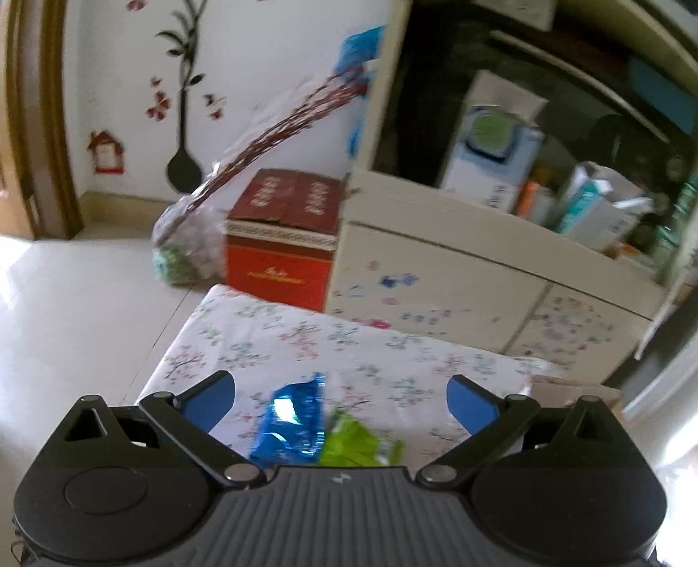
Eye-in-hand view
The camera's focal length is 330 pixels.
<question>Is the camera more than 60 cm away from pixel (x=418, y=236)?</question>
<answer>no</answer>
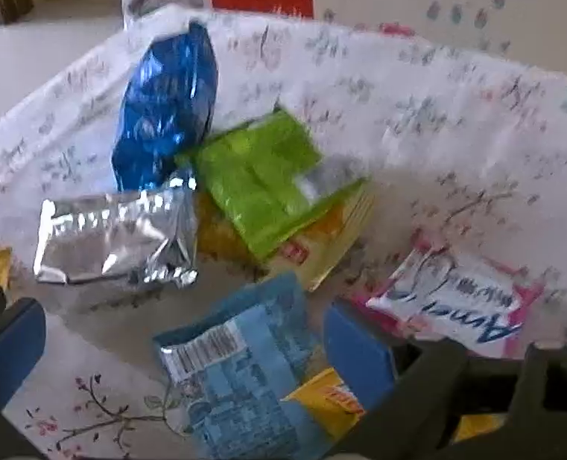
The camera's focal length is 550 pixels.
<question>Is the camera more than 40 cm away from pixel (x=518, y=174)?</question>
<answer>no</answer>
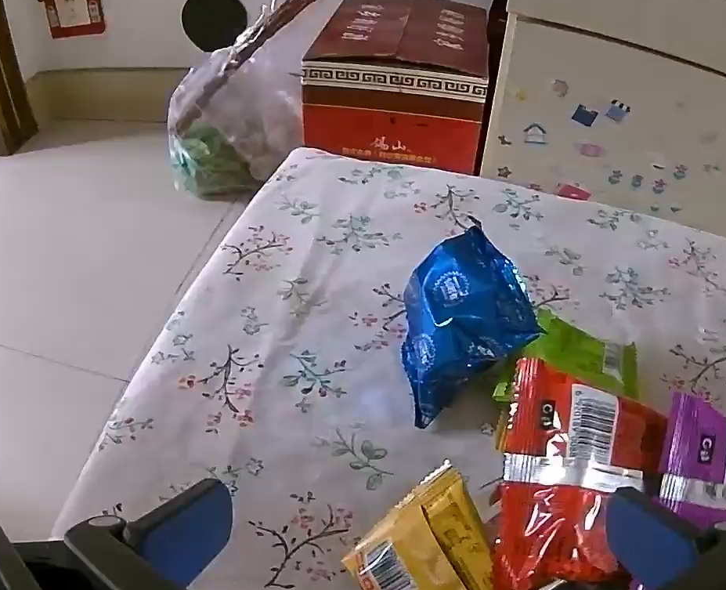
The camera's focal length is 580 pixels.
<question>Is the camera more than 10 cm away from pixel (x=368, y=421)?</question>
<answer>yes</answer>
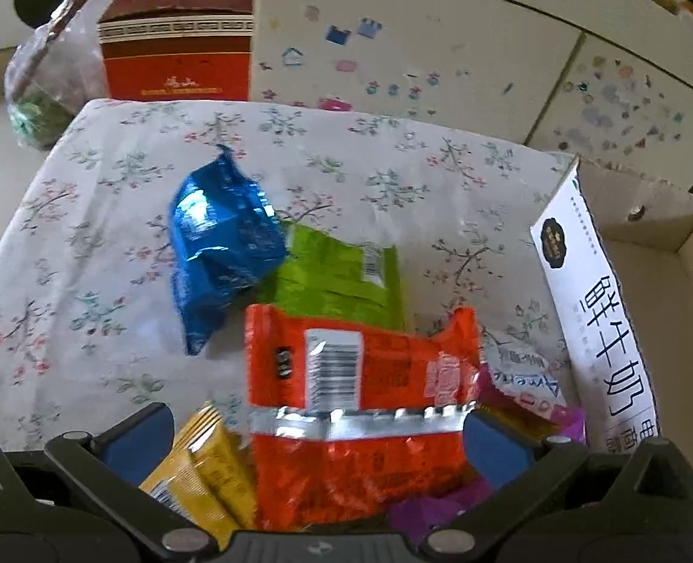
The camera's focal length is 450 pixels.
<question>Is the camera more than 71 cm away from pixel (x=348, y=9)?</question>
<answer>no</answer>
